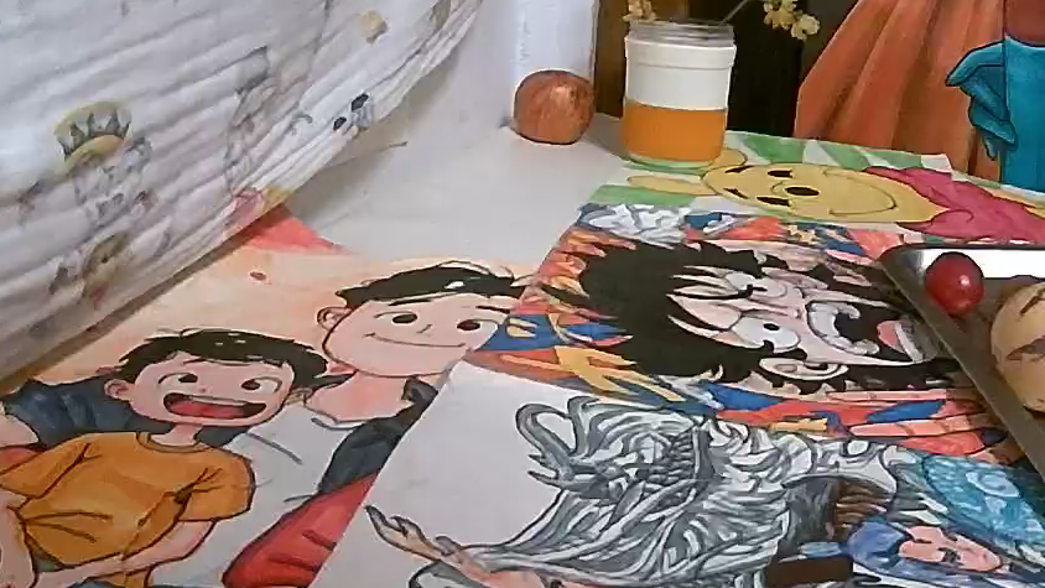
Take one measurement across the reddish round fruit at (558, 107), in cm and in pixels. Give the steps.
True size ≈ 6.4 cm
Opposite edges: (513, 107), (593, 107)
Apparent size = 593 - 513 = 80 px
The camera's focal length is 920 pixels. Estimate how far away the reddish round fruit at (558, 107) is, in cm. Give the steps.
Distance = focal length × true size / apparent size = 920 × 6.4 / 80 = 73.6 cm
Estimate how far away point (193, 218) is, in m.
0.322
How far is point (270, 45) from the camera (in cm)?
33.9
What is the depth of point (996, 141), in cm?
93.0
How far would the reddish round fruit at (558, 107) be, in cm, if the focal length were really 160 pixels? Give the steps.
Distance = focal length × true size / apparent size = 160 × 6.4 / 80 = 12.8 cm
